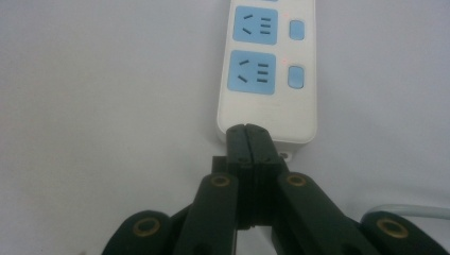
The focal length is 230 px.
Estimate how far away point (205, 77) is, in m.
0.199
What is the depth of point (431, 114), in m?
0.198
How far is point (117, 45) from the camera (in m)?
0.205
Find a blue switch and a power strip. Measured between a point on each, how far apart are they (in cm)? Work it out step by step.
Blue switch: at (295, 77), depth ≈ 17.0 cm
Power strip: at (267, 99), depth ≈ 16.4 cm
Gap across the image ≈ 2.8 cm
Depth gap = 17.0 − 16.4 = 0.6 cm
Straight-line distance = √(gap across the image² + depth gap²) = √(2.8² + 0.6²) = 2.9 cm
